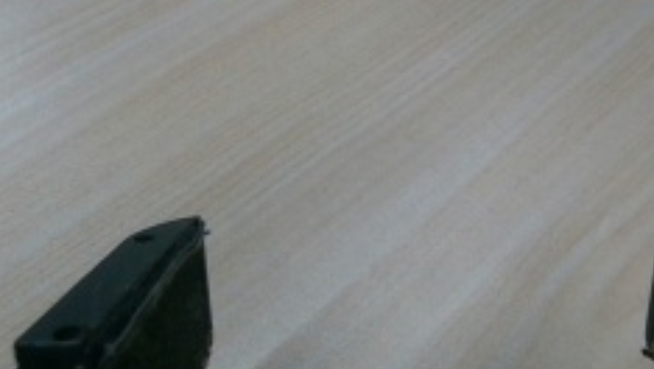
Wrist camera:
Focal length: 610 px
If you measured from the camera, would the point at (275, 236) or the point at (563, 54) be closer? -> the point at (275, 236)
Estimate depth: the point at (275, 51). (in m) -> ~0.176 meters
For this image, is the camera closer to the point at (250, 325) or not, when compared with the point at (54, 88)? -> yes
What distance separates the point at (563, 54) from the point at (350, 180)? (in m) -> ~0.077 meters
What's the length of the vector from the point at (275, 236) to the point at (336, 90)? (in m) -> ~0.048 meters
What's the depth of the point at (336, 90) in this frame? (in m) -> ~0.166 meters
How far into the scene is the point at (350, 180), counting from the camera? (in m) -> ~0.149 meters
